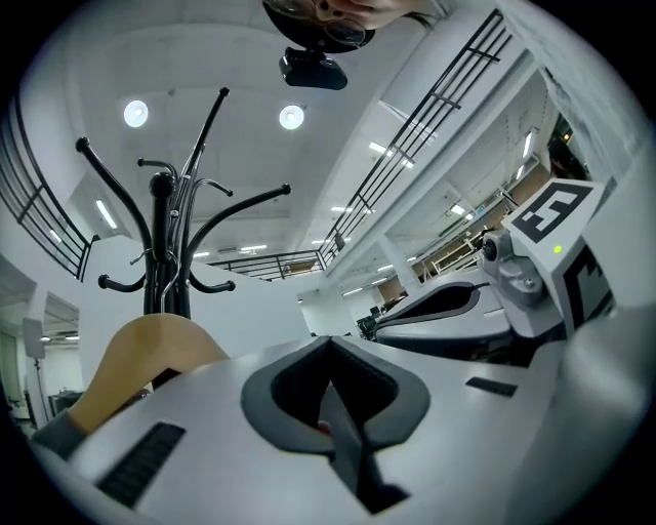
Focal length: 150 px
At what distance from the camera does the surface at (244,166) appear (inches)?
152.4 inches
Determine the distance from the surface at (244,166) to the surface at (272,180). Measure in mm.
1027 millimetres
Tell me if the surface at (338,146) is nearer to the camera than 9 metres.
yes
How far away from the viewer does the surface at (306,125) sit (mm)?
3375 millimetres
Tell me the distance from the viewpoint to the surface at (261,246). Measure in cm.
709.5 centimetres
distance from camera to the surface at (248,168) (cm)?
398.5 centimetres
